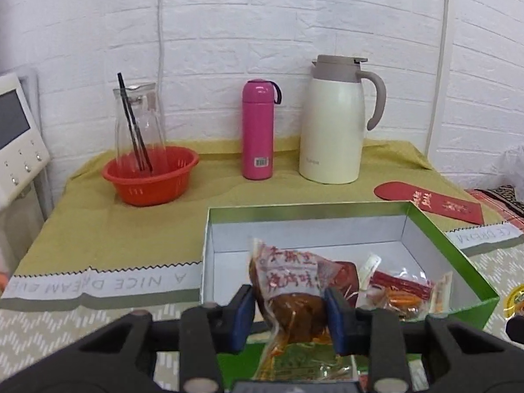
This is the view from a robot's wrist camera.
**Question:** Width of the pink bottle please. Reply in plain English.
**Answer:** The breadth of the pink bottle is about 6.1 centimetres.

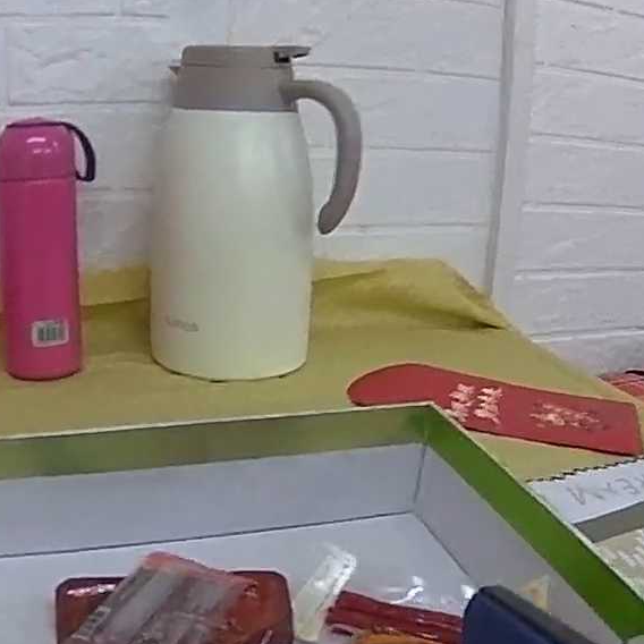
**Question:** Width of the cream thermos jug please. Reply in plain English.
**Answer:** The breadth of the cream thermos jug is about 14.5 centimetres.

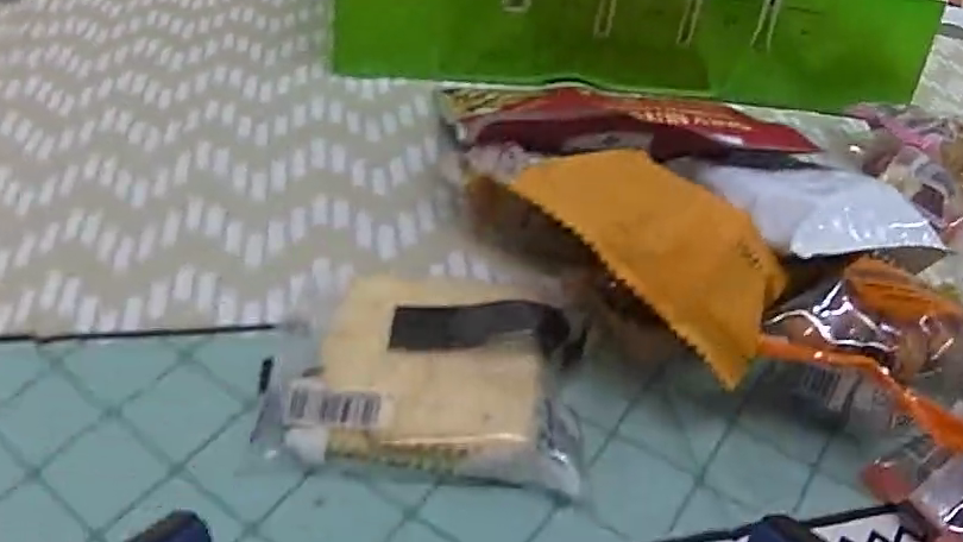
**Question:** Width of the cracker packet at pixel <436, 379> please. Reply in plain English.
**Answer:** The breadth of the cracker packet at pixel <436, 379> is about 7.4 centimetres.

